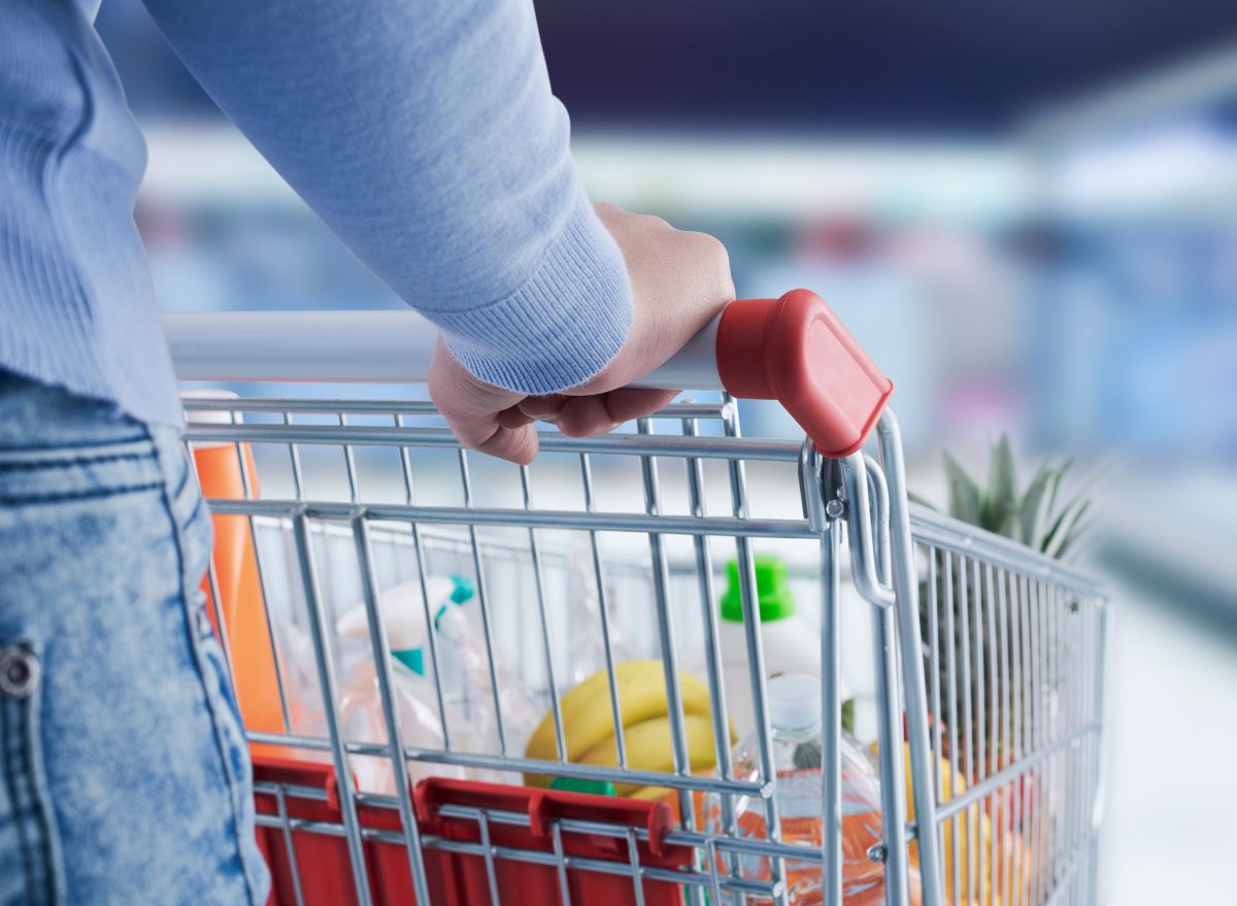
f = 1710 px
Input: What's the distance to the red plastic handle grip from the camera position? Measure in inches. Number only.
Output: 31.6
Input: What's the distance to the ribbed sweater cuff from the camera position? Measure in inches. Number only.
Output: 29.2
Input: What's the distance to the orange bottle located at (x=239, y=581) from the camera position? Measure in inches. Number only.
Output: 49.0
